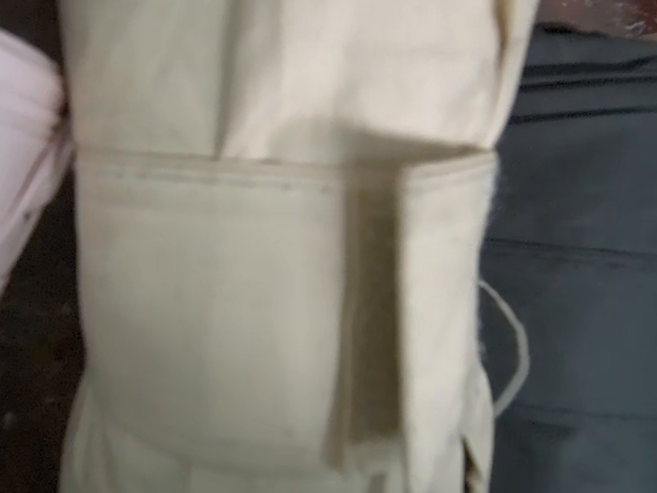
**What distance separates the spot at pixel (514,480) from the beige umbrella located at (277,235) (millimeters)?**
78

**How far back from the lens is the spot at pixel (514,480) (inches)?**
4.2

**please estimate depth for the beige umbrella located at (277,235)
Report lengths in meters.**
0.054

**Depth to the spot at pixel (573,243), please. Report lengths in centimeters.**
10.5

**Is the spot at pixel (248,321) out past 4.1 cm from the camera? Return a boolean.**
true

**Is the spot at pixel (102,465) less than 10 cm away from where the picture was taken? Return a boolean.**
true

